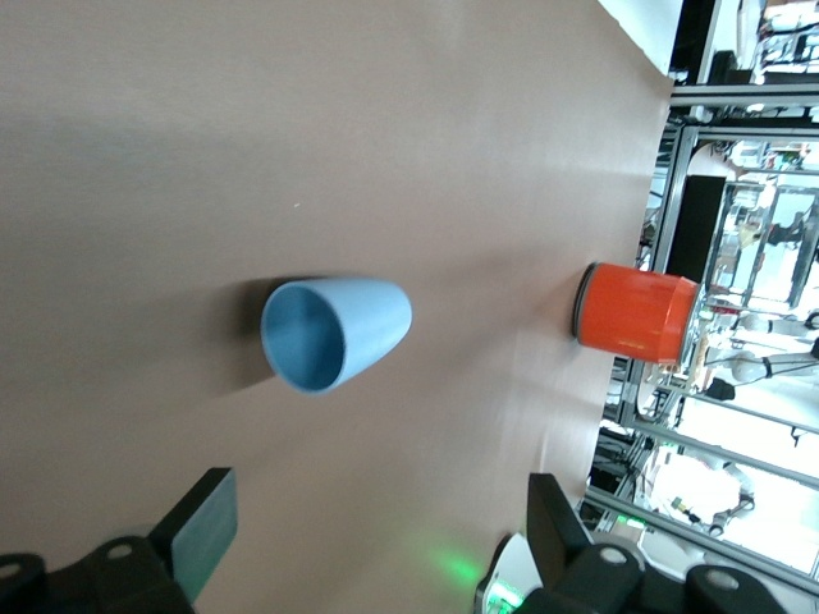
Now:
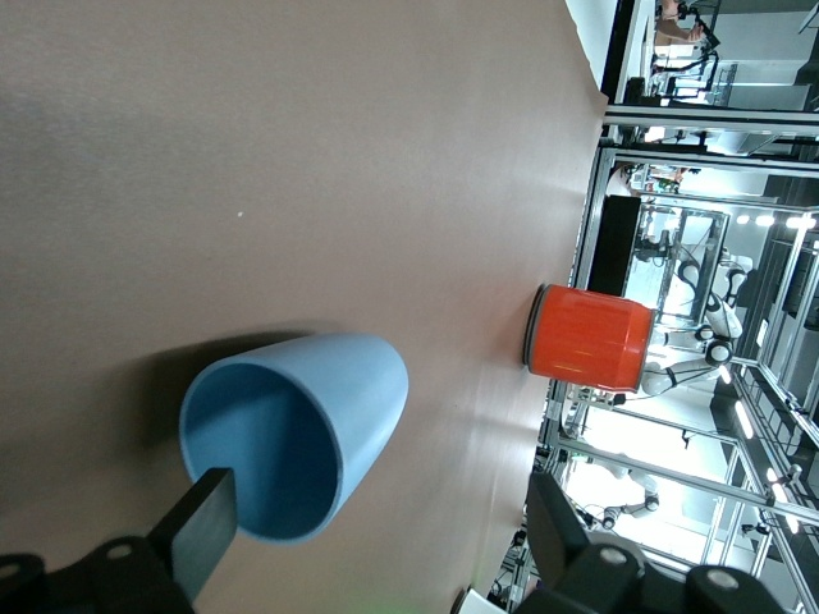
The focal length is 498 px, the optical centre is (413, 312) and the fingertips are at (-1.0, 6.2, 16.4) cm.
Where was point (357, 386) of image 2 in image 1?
[362, 312]
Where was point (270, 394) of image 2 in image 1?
[315, 308]
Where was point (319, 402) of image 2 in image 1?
[339, 316]
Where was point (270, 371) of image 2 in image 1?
[316, 294]
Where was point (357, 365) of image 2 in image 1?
[369, 298]
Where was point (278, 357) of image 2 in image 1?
[321, 286]
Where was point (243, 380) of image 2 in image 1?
[301, 297]
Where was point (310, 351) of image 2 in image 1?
[340, 284]
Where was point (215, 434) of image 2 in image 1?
[284, 328]
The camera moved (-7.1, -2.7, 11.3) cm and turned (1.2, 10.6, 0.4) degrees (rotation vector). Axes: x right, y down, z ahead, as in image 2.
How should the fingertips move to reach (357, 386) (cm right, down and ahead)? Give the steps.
Same point in image 1: (362, 312)
Lens distortion: small
With the camera's turn undone = (362, 312) rotated by (-1.2, -10.6, -0.4) degrees = (266, 323)
Disparity in x = 266 - 357 = -91 px
Pixels from centre = 266 - 413 = -147 px
Depth = (focal length * move right - pixels from centre * move ahead) / disparity = (498 * (-7.1) - (-147) * 11.3) / (-91) = (-3535.8 - (-1661.1)) / (-91) = -1874.7 / (-91) = 20.6 cm
Right of the camera = (x - centre x) * depth / focal length = (357 - 413) * 20.6 / 498 = -2.3 cm
Down from the camera = (y - centre y) * depth / focal length = (386 - 312) * 20.6 / 498 = 3.1 cm
Offset = (right, down, depth) - fingertips = (-2.3, 3.1, 20.6) - (-1.0, 6.2, 16.4) = (-1.3, -3.1, 4.2) cm
If I closed now, would that point be between the fingertips? no
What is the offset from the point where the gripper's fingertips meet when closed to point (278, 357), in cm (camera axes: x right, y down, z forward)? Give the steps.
Same point in image 1: (321, 286)
Lens distortion: small
With the camera's turn undone = (321, 286) rotated by (-1.2, -10.6, -0.4) degrees = (221, 296)
Disparity in y = 296 - 357 = -61 px
Pixels from centre = 296 - 312 = -16 px
Depth = (focal length * move down - pixels from centre * move ahead) / disparity = (498 * (-2.7) - (-16) * 11.3) / (-61) = (-1344.6 - (-180.8)) / (-61) = -1163.8 / (-61) = 19.1 cm
Right of the camera = (x - centre x) * depth / focal length = (278 - 413) * 19.1 / 498 = -5.2 cm
Down from the camera = (y - centre y) * depth / focal length = (357 - 312) * 19.1 / 498 = 1.7 cm
Offset = (right, down, depth) - fingertips = (-5.2, 1.7, 19.1) - (-1.0, 6.2, 16.4) = (-4.2, -4.5, 2.7) cm
If I closed now, would that point be between the fingertips? no
